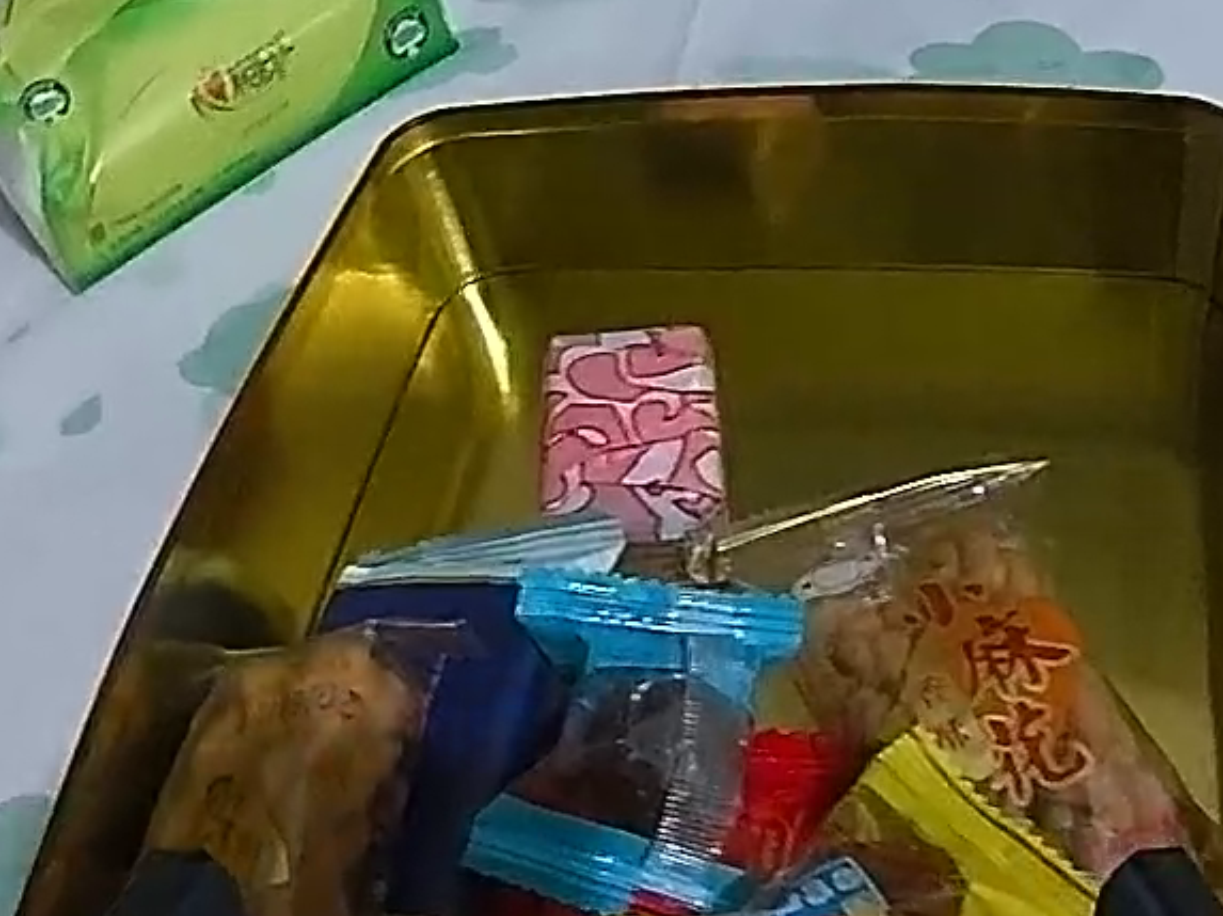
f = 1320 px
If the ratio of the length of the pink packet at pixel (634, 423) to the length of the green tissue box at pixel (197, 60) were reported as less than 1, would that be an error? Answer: No
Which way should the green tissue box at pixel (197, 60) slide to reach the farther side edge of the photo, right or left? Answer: Right
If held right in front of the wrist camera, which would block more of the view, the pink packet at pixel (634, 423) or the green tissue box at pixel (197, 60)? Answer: The green tissue box
